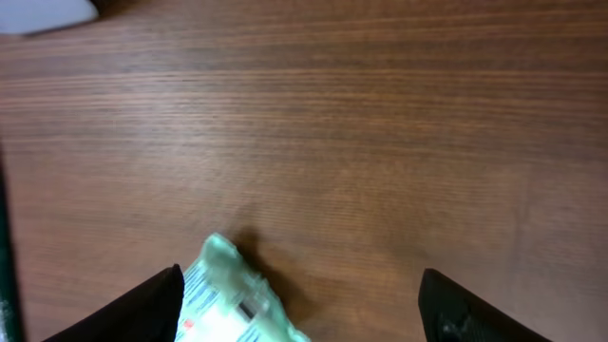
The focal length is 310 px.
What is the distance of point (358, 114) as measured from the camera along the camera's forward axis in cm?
16.5

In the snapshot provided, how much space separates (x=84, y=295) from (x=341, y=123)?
8.74 inches

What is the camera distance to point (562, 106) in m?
0.143

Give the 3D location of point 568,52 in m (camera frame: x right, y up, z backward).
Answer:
(0.123, 0.054, -0.140)

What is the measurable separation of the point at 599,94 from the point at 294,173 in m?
0.149

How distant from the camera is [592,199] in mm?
145

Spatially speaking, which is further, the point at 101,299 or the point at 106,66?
the point at 101,299

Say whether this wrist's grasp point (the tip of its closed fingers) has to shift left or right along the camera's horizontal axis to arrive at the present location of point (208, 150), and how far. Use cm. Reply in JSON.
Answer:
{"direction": "left", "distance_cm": 5.6}

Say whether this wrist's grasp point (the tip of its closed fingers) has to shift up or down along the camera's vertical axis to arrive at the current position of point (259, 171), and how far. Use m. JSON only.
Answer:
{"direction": "up", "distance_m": 0.034}

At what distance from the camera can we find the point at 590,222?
0.146 meters

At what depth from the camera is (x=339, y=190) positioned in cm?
17.1

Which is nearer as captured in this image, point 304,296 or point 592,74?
point 592,74

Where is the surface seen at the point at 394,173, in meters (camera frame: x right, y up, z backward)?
(0.050, -0.002, -0.164)

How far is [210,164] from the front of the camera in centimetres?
18.8

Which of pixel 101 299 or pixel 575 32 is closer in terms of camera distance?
pixel 575 32

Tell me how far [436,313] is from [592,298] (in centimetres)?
12.7

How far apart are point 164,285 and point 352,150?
0.115m

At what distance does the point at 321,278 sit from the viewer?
0.180m

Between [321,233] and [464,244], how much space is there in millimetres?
75

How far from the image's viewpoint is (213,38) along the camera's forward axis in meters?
0.178

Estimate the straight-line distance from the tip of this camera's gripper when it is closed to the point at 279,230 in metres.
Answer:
0.088

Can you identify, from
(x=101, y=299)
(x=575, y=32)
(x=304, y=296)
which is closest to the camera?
(x=575, y=32)

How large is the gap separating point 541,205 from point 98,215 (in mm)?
266

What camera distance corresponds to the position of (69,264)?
0.222 meters

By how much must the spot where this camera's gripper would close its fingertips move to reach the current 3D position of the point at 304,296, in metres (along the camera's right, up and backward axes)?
(0.002, -0.041, -0.088)

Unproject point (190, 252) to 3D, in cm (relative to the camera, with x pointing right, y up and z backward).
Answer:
(-7.1, -5.3, -19.8)

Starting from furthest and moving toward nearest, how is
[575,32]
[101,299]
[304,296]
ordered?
[101,299], [304,296], [575,32]
